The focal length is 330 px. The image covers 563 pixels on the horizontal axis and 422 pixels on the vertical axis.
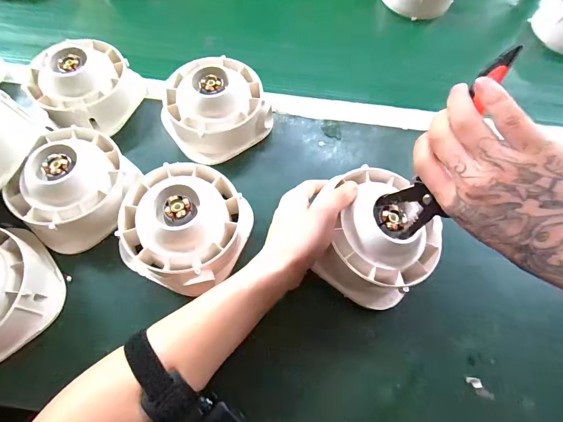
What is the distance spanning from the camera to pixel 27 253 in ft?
1.06

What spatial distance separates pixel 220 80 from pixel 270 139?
103 millimetres

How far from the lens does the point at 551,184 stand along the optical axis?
217mm

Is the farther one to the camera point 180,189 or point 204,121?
point 204,121

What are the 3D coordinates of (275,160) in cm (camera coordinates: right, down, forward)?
(-1.0, -7.0, 45.9)

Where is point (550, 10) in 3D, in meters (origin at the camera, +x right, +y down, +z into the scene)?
(0.443, -0.332, 0.582)

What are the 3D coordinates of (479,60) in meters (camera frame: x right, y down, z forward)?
(0.359, -0.276, 0.634)

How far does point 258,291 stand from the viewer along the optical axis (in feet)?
0.96

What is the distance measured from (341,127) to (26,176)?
393mm

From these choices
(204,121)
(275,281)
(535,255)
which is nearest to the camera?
(535,255)

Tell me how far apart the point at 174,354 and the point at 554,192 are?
0.29 metres

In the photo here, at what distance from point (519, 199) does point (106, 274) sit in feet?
1.30

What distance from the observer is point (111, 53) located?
0.45 m

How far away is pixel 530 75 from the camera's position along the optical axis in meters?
0.64

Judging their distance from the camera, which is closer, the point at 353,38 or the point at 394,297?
the point at 394,297

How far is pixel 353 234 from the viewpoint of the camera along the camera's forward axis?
1.084 ft

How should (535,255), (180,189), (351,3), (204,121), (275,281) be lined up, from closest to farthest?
(535,255)
(275,281)
(180,189)
(204,121)
(351,3)

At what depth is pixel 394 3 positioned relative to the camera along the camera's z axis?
596 mm

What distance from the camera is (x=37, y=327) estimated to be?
328 millimetres

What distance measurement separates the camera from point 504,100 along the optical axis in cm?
23.1

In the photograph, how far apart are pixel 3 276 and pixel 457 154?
16.33 inches

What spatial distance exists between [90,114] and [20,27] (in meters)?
0.28

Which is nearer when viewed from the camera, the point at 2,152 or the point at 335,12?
the point at 2,152
